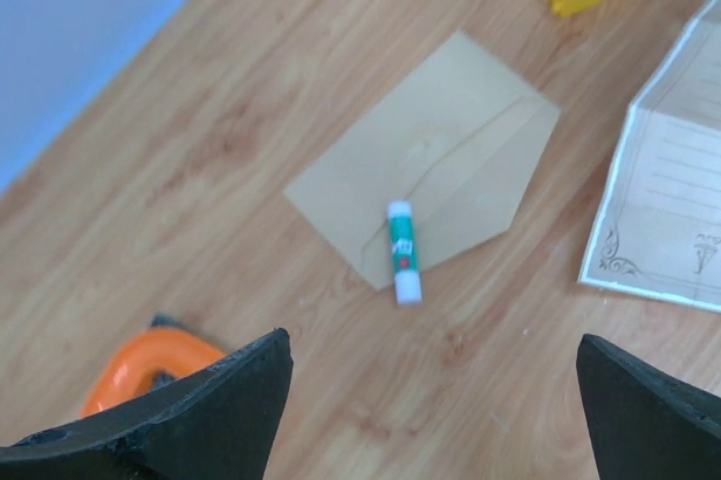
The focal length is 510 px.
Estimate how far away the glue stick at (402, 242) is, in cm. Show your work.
Physical size ≈ 8.7 cm
Opposite edges: (398, 200), (409, 305)
Size in the image = √((409 - 398)² + (305 - 200)²) = 106 px
Depth = focal length · physical size / size in the image = 510 · 8.7 / 106 = 41.9 cm
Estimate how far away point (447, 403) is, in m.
0.388
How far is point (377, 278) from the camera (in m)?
0.416
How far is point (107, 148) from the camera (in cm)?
47.7
